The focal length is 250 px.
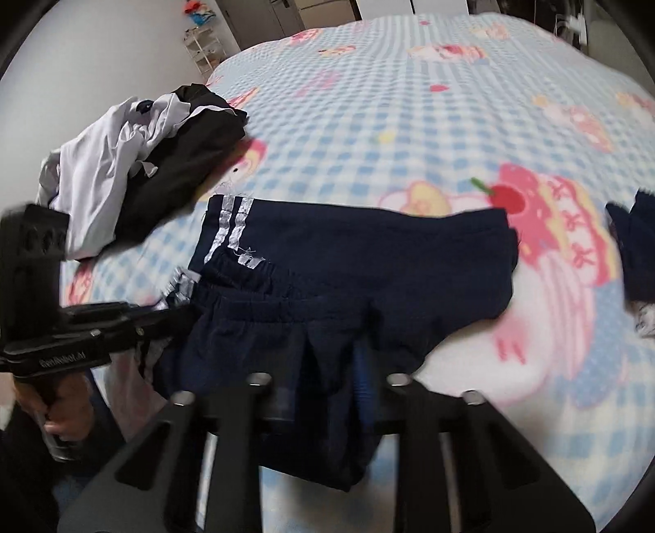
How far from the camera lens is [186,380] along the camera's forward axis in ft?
0.40

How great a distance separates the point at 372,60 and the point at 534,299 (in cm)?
57.8

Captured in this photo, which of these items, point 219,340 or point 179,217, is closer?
point 219,340

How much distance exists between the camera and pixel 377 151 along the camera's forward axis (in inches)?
8.68

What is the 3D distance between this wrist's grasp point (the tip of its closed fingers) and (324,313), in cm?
2.1

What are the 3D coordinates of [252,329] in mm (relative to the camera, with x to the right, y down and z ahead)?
(-38, 33, 125)

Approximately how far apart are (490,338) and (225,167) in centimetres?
33.3

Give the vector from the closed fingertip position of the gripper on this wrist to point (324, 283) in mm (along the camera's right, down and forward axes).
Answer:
(-2, -27, 19)

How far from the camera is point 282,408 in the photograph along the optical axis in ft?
0.21

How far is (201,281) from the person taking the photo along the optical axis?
0.491 ft

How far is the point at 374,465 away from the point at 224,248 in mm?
167

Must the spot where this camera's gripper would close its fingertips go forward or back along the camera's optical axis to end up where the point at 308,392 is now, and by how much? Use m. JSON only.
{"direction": "back", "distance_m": 0.033}

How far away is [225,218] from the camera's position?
0.20m

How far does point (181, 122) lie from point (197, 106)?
0.04 m

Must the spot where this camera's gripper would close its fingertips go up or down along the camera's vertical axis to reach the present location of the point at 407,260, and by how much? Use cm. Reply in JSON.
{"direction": "up", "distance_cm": 4.0}

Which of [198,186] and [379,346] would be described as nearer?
[379,346]

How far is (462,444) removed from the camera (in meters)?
0.05

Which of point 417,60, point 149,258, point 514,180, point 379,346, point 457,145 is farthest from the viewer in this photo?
point 417,60

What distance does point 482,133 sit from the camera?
19.9 centimetres

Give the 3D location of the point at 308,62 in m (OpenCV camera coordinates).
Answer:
(-0.047, -0.563, 0.521)

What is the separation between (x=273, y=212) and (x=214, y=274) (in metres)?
0.06

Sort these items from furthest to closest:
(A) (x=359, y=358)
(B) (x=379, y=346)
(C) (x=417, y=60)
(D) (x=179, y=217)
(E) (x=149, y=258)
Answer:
(C) (x=417, y=60), (D) (x=179, y=217), (E) (x=149, y=258), (B) (x=379, y=346), (A) (x=359, y=358)

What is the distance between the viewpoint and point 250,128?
350mm

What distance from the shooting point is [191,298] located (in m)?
0.14

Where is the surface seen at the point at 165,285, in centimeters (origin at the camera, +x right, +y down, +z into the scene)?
(-15.2, 1.8, 20.3)

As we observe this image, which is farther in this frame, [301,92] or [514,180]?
[301,92]

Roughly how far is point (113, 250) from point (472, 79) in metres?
0.62
